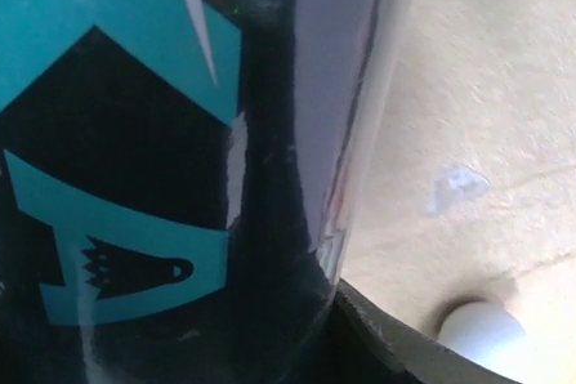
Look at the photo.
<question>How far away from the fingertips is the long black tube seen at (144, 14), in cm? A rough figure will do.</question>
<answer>10 centimetres.</answer>
